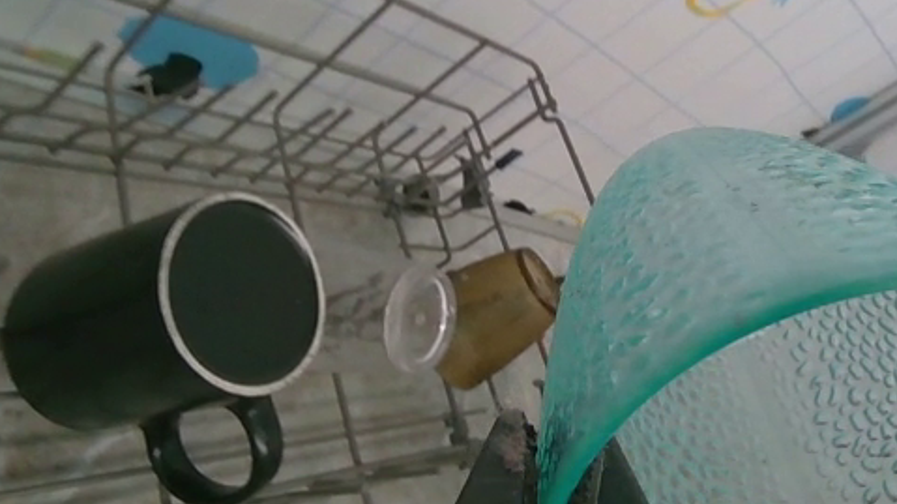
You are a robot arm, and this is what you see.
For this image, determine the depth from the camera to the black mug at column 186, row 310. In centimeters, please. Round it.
26 cm
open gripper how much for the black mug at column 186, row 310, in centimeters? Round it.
10 cm
